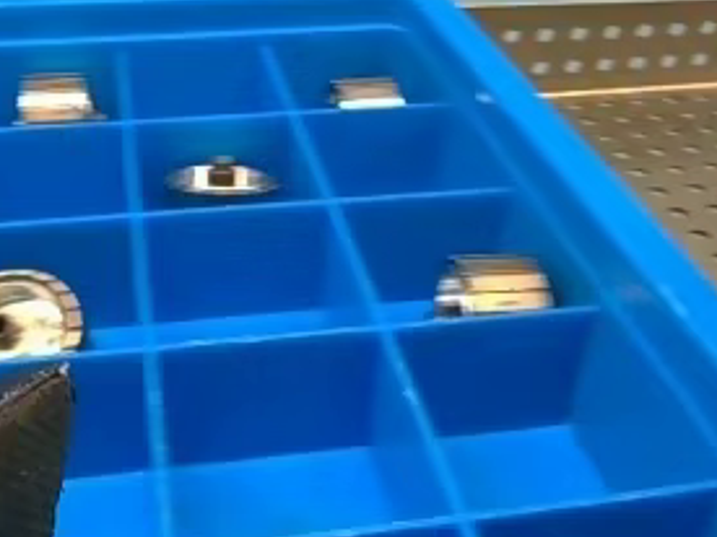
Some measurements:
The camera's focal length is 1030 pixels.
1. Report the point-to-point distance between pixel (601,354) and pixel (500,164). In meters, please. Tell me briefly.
About 0.072 meters.
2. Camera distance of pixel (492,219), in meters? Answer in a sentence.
The camera is 0.283 meters from pixel (492,219).
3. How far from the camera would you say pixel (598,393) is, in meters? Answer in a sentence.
I'd say 0.236 meters.
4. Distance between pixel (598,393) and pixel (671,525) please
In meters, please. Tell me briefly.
Best guess: 0.047 meters.
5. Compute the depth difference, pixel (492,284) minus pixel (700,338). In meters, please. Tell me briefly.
0.046 meters farther.
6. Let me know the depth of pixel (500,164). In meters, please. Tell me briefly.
About 0.286 meters from the camera.
